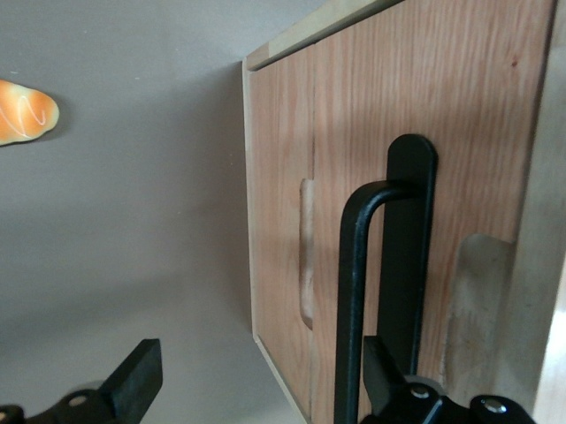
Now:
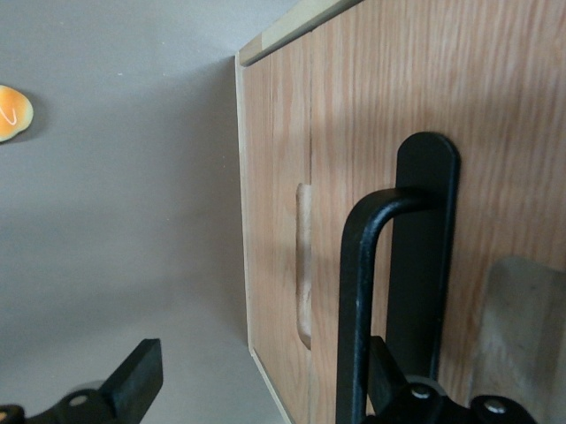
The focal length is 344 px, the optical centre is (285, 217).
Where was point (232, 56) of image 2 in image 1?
[239, 62]
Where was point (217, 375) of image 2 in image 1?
[222, 361]
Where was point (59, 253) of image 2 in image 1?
[79, 243]
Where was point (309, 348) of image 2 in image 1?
[311, 328]
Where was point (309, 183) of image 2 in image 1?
[312, 178]
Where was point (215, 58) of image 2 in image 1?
[224, 63]
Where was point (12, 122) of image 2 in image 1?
[41, 122]
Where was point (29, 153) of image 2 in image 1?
[54, 150]
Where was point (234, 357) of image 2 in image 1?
[239, 343]
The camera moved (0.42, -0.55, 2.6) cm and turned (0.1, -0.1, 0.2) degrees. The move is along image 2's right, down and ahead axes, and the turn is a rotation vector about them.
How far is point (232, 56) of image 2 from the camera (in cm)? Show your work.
Same point in image 1: (239, 62)
Lens distortion: small
Corrected for the turn = (239, 62) rotated by (-0.1, 0.1, -0.2) degrees = (239, 63)
Disparity in x = 239 - 232 = 7 px, too small to triangulate
Depth by eye ≈ 33.5 cm
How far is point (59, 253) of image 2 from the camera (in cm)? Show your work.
Same point in image 1: (79, 243)
Lens distortion: small
Corrected for the turn = (79, 243) rotated by (-0.1, 0.1, -0.2) degrees = (80, 244)
Disparity in x = 80 - 59 = 21 px
Pixels from centre = 80 - 285 = -205 px
Depth = (focal length × move right - pixels from centre × move ahead) / disparity = (344 × 0.42 - (-205) × 2.6) / 21 = (144.48 - (-533)) / 21 = 677.48 / 21 = 32.3 cm
